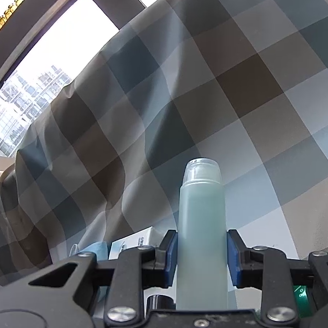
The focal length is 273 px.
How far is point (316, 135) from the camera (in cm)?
26.9
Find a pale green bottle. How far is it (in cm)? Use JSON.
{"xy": [202, 232], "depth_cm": 13.8}
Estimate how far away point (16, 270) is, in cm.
44.7
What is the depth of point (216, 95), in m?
0.32
